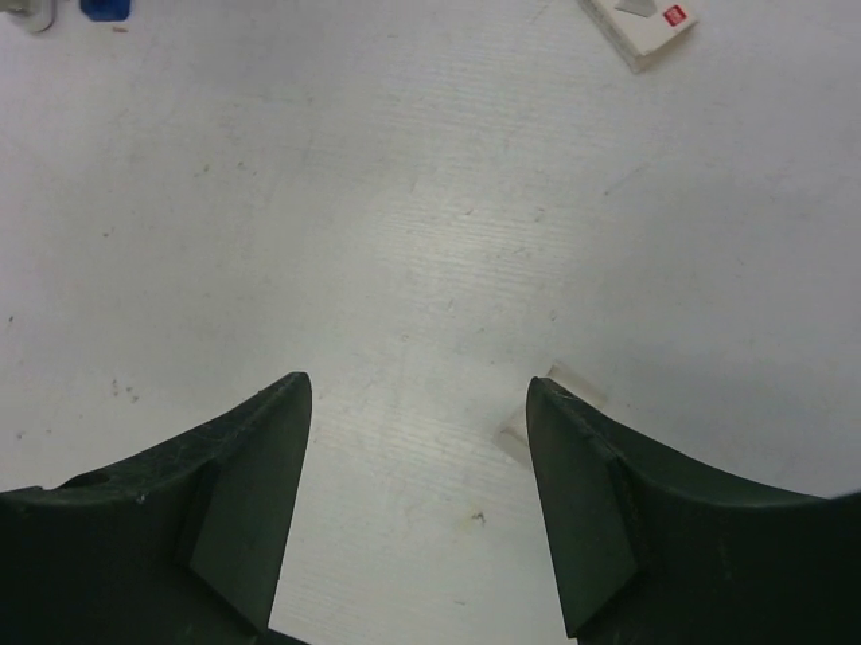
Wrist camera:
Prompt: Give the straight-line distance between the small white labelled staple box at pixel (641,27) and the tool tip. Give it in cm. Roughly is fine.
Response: Roughly 21 cm.

